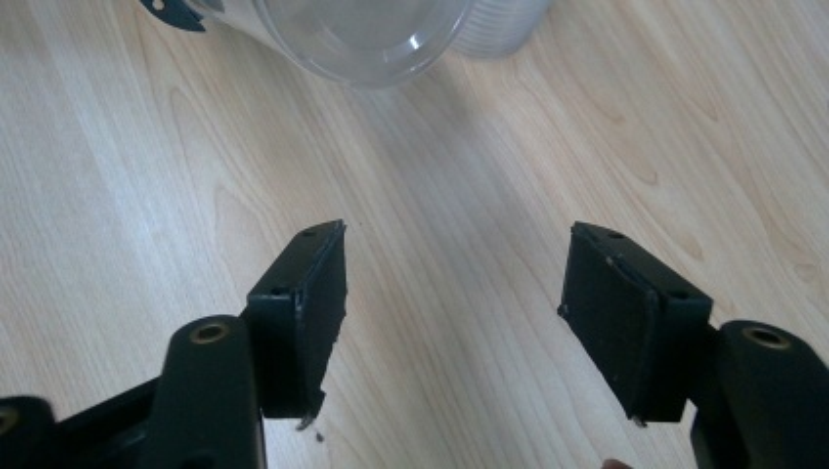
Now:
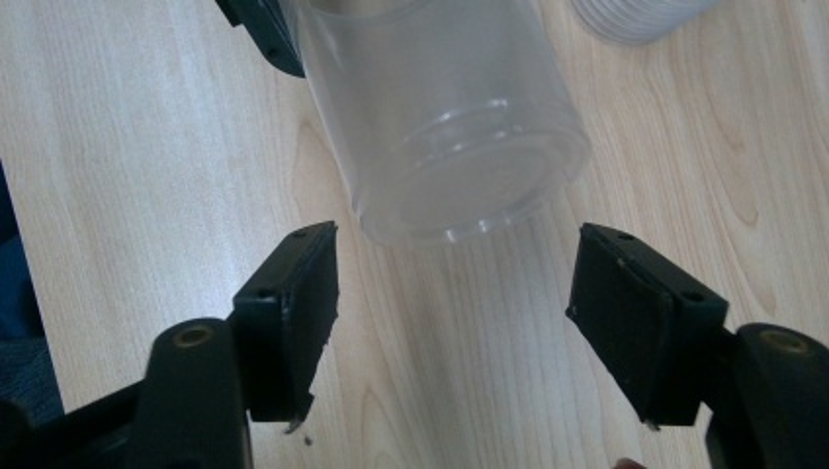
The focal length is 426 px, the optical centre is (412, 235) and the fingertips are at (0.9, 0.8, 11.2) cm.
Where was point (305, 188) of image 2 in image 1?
[230, 245]
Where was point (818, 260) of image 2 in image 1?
[724, 202]
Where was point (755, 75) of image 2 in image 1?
[613, 58]
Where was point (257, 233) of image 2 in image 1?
[191, 297]
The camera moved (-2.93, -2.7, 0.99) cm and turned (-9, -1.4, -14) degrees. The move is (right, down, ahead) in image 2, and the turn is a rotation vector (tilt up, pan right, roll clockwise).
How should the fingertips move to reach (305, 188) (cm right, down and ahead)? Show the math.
Match in image 1: (230, 245)
Lens distortion: small
Without the rotation = (230, 245) rotated by (9, 1.4, 14) degrees = (250, 135)
Shift in x = 250 - 305 = -55 px
Pixels from centre = 250 - 412 = -162 px
Depth = (focal length * move right - pixels from centre * move ahead) / shift = (426 * (-2.93) - (-162) * 0.99) / (-55) = (-1248.18 - (-160.38)) / (-55) = -1087.8 / (-55) = 19.8 cm
Right of the camera = (x - centre x) * depth / focal length = (305 - 412) * 19.8 / 426 = -5.0 cm
Down from the camera = (y - centre y) * depth / focal length = (188 - 235) * 19.8 / 426 = -2.2 cm
Offset = (right, down, depth) - fingertips = (-5.0, -2.2, 19.8) - (0.9, 0.8, 11.2) = (-5.9, -3.0, 8.6) cm
Between the fingers? no
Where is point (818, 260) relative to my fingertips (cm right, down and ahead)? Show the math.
Match in image 1: (724, 202)
Lens distortion: small
Without the rotation = (724, 202) rotated by (9, 1.4, 14) degrees = (751, 214)
Shift in x = 751 - 818 = -67 px
Pixels from centre = 751 - 412 = 339 px
Depth = (focal length * move right - pixels from centre * move ahead) / shift = (426 * (-2.93) - 339 * 0.99) / (-67) = (-1248.18 - 335.61) / (-67) = -1583.79 / (-67) = 23.6 cm
Right of the camera ~ 22.7 cm
Down from the camera ~ 1.4 cm
Offset = (right, down, depth) - fingertips = (22.7, 1.4, 23.6) - (0.9, 0.8, 11.2) = (21.8, 0.6, 12.4) cm
Between the fingers? no
